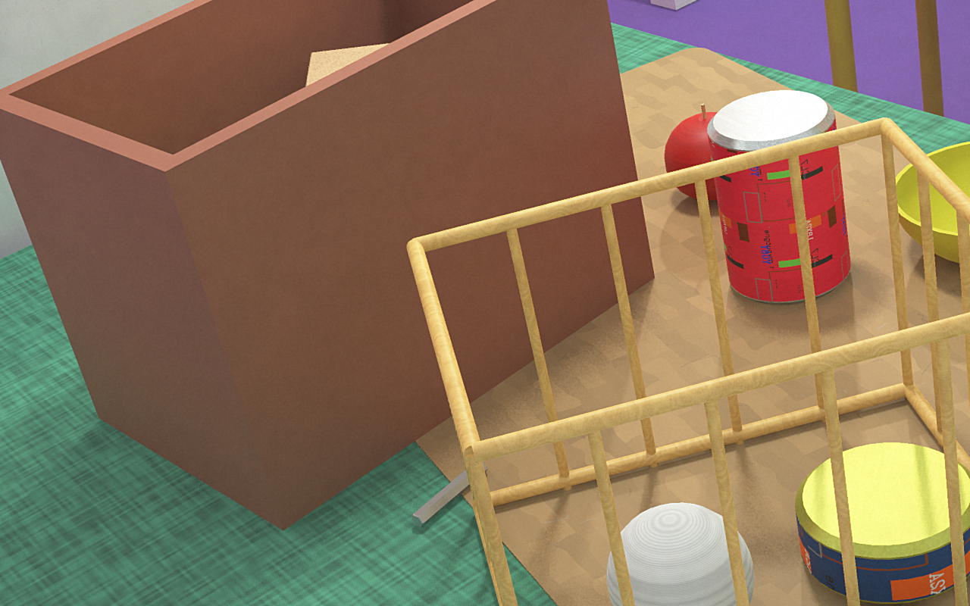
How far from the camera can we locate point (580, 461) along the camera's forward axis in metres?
0.912

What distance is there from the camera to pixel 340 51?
1.043 metres

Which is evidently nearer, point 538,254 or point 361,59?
point 361,59

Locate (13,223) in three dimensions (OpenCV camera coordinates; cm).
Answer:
(-36.7, -6.2, 130.9)

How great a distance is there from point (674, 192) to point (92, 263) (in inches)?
16.52

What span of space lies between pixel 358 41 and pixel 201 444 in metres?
0.303

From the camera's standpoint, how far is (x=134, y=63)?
990mm

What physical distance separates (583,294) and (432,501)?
192mm

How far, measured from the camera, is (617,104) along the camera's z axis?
1002mm

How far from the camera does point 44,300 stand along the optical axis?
1213 millimetres

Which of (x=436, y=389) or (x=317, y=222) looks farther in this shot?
(x=436, y=389)

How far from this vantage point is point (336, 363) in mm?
907

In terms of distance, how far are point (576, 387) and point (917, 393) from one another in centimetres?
19.6

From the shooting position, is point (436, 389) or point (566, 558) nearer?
point (566, 558)

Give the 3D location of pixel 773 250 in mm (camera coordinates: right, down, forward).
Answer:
(169, -31, 984)

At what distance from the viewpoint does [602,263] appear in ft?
3.375

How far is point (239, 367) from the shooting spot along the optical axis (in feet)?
2.833
